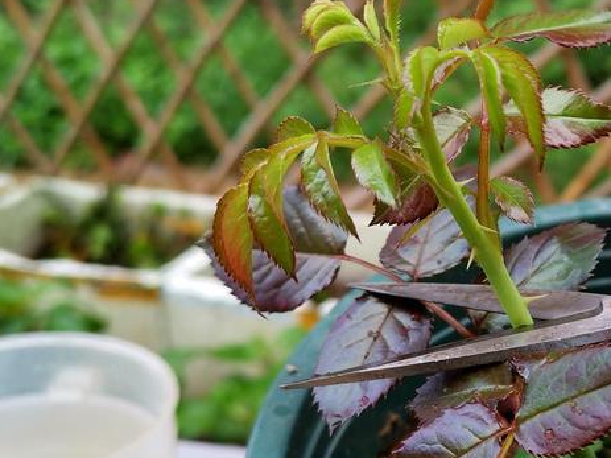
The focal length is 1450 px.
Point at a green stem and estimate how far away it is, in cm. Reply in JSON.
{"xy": [469, 222], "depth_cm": 28.1}
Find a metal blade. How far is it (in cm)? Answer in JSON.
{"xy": [558, 334], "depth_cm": 29.9}
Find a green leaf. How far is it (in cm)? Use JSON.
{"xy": [579, 397], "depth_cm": 27.8}
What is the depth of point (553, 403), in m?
0.280
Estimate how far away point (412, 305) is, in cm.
31.0
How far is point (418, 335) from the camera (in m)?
0.301
